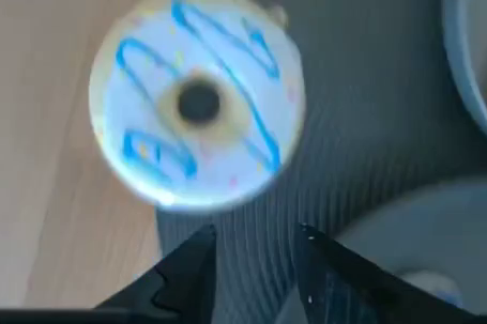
Would the hand remain short of the grey plate at (x=475, y=230) following a 120 mm forward move along its axis? True or false?

False

Please report the left/right offset of the grey plate at (x=475, y=230) from the gripper.

From here, 117 mm right.

